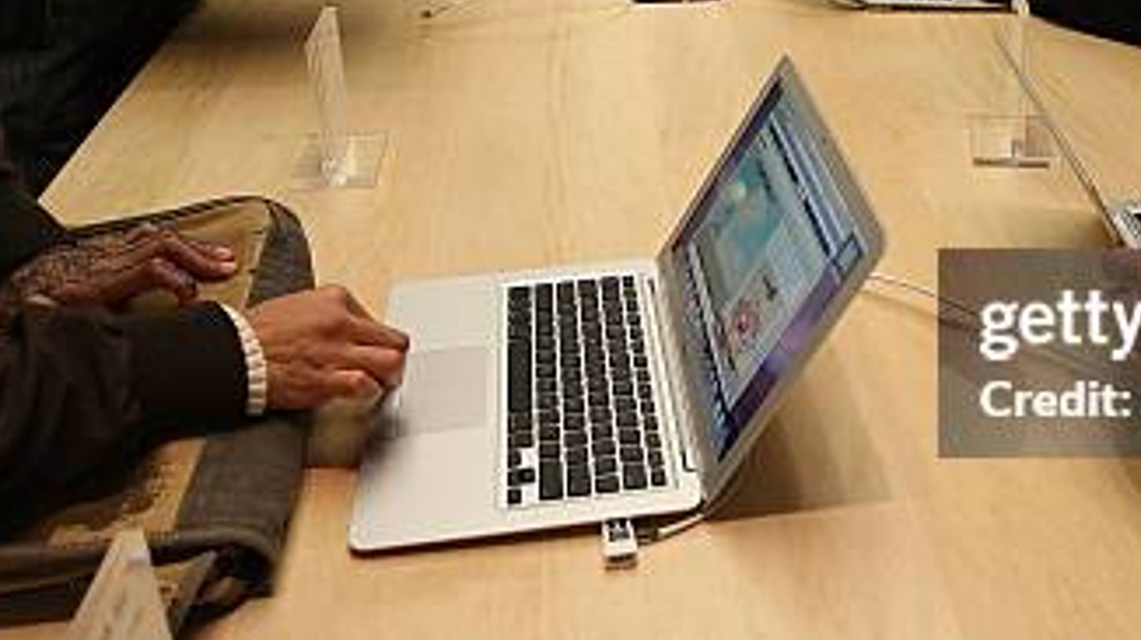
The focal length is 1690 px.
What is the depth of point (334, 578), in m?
1.07
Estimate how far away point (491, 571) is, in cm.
107.2
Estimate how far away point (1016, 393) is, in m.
1.25
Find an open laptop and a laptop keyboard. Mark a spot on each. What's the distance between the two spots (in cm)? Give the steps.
Open laptop: pixel (624, 354), depth ≈ 122.2 cm
Laptop keyboard: pixel (579, 393), depth ≈ 118.5 cm
Gap across the image ≈ 3.6 cm
Depth gap = 122.2 − 118.5 = 3.7 cm
Total distance = √(gap across the image² + depth gap²) = √(3.6² + 3.7²) = 5.2 cm
